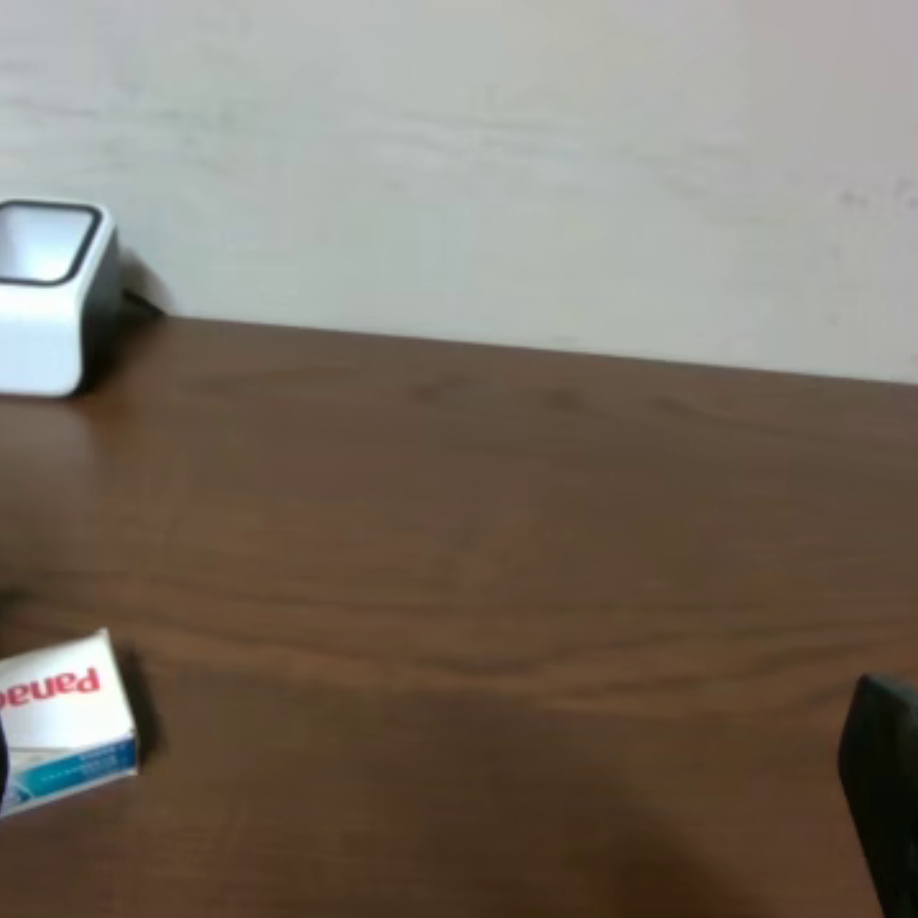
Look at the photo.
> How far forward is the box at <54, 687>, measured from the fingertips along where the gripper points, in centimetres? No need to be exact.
14 centimetres in the pointing direction.
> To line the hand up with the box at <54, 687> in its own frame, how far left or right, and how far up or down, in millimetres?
Move 118 millimetres to the left and 109 millimetres down.
